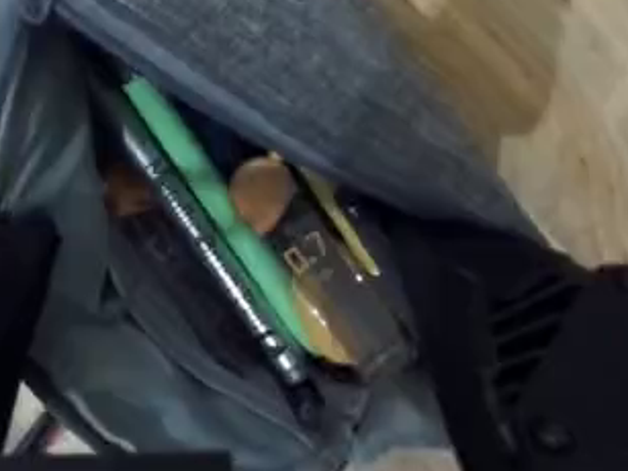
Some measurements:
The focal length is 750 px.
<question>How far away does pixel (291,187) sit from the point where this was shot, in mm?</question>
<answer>About 227 mm.</answer>
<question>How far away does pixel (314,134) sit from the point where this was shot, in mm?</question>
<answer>About 197 mm.</answer>
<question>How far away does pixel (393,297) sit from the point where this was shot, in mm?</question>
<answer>About 240 mm.</answer>
